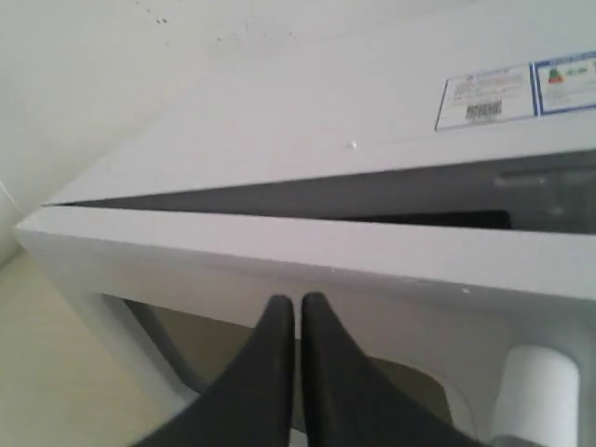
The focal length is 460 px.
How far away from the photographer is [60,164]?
0.804 meters

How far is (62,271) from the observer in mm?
312

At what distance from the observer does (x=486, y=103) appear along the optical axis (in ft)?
0.798

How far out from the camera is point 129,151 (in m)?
0.398

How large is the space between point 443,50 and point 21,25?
0.596m

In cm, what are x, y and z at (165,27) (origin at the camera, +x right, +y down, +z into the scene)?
(-16.2, -21.8, 57.2)

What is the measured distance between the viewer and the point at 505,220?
0.710 ft

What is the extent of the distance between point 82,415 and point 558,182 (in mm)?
522

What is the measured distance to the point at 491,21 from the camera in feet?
1.180

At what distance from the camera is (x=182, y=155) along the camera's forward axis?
343 mm

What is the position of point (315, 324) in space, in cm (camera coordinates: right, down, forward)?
(0.4, 2.6, 9.8)

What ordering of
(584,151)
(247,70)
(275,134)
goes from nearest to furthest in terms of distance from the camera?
(584,151) < (275,134) < (247,70)

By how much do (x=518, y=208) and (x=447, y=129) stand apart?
0.052 meters

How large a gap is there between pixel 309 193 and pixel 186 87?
423 mm

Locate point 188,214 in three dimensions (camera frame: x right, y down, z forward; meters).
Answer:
(-0.059, 0.006, 0.250)

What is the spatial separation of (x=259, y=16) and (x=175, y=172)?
0.282m

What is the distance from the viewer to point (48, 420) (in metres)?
0.517

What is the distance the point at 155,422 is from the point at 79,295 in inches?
8.19

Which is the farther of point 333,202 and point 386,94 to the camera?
point 386,94

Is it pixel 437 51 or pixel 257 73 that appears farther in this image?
pixel 257 73

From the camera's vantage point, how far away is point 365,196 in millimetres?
239

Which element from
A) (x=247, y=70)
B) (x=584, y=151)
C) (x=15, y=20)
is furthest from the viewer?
(x=15, y=20)
